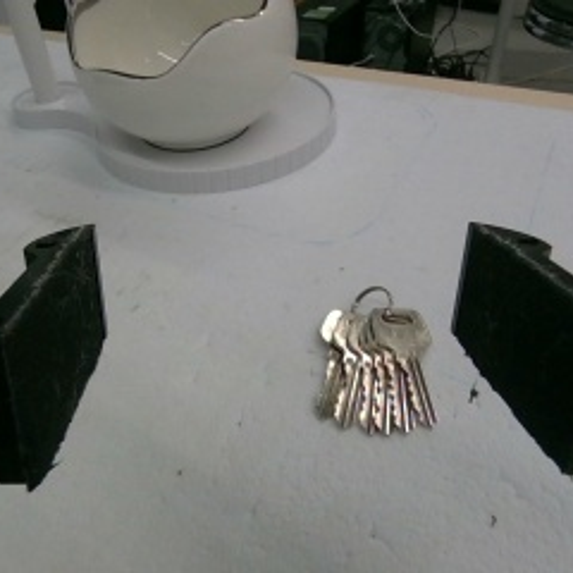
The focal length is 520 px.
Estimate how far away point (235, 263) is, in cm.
25.5
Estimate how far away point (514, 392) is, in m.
0.095
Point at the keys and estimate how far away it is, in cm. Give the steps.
Pixel: (376, 364)
Opposite edges: (327, 365), (420, 356)
Span in the image = √((420 - 327)² + (365 - 356)²) = 93 px
Real span ≈ 3.5 cm
Distance from the camera = focal length · real span / span in the image = 520 · 3.5 / 93 = 19.6 cm
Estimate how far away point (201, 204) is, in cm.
29.8
